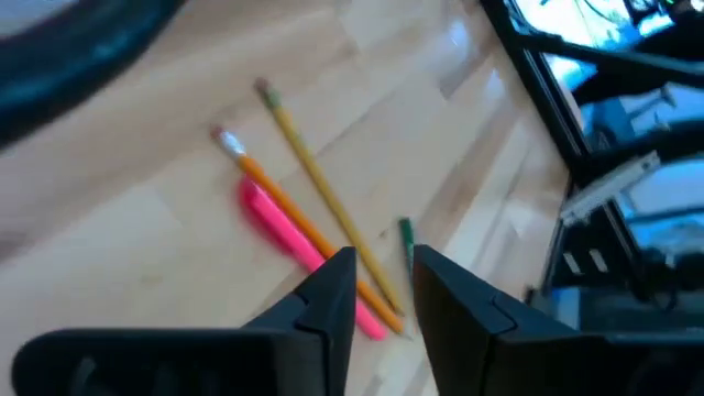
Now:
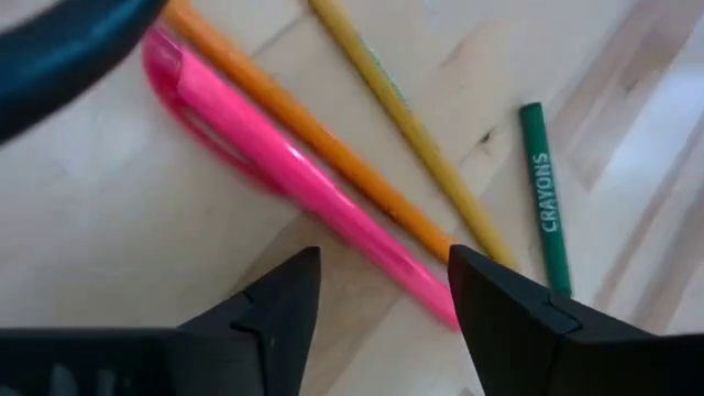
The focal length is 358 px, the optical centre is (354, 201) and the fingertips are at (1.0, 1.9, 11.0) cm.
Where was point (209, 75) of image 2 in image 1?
[265, 195]
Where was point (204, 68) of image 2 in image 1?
[263, 195]
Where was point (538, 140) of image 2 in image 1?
[408, 236]
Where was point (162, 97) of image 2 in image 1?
[242, 208]
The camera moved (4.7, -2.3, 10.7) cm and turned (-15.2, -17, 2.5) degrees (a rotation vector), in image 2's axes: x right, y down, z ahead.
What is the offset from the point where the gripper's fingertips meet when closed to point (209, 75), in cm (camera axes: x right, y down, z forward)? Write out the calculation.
Match in image 1: (265, 195)
Lens distortion: small
Corrected for the turn = (265, 195) rotated by (15.2, 17, -2.5) degrees = (370, 100)
Disparity in x = 370 - 209 = 161 px
Pixels from centre = 370 - 354 = 16 px
Depth = (focal length × move right - pixels from centre × move ahead) / disparity = (358 × 4.7 - 16 × 10.7) / 161 = (1682.6 - 171.2) / 161 = 1511.4 / 161 = 9.4 cm
Right of the camera = (x - centre x) × depth / focal length = (209 - 354) × 9.4 / 358 = -3.8 cm
Down from the camera = (y - centre y) × depth / focal length = (75 - 201) × 9.4 / 358 = -3.3 cm
From the fingertips = (right, down, depth) - fingertips = (-3.8, -3.3, 9.4) - (1.0, 1.9, 11.0) = (-4.8, -5.2, -1.6) cm
If I closed now, would that point be between the fingertips? no
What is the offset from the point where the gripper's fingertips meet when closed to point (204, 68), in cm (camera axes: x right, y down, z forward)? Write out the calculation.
Match in image 1: (263, 195)
Lens distortion: small
Corrected for the turn = (263, 195) rotated by (15.2, 17, -2.5) degrees = (368, 100)
Disparity in x = 368 - 204 = 164 px
Pixels from centre = 368 - 354 = 14 px
Depth = (focal length × move right - pixels from centre × move ahead) / disparity = (358 × 4.7 - 14 × 10.7) / 164 = (1682.6 - 149.8) / 164 = 1532.8 / 164 = 9.3 cm
Right of the camera = (x - centre x) × depth / focal length = (204 - 354) × 9.3 / 358 = -3.9 cm
Down from the camera = (y - centre y) × depth / focal length = (68 - 201) × 9.3 / 358 = -3.5 cm
From the fingertips = (right, down, depth) - fingertips = (-3.9, -3.5, 9.3) - (1.0, 1.9, 11.0) = (-4.9, -5.4, -1.7) cm
If I closed now, would that point be between the fingertips? no
